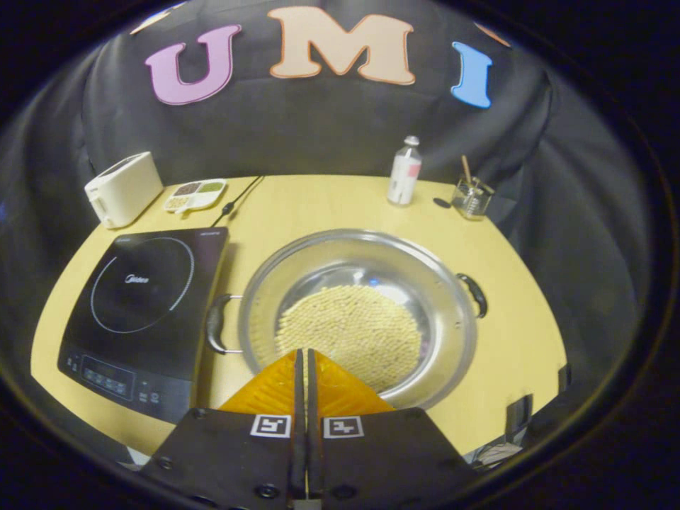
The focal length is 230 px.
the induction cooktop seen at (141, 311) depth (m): 0.21
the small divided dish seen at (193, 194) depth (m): 0.48
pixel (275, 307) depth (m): 0.28
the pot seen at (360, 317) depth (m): 0.30
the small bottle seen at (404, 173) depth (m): 0.47
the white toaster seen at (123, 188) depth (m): 0.33
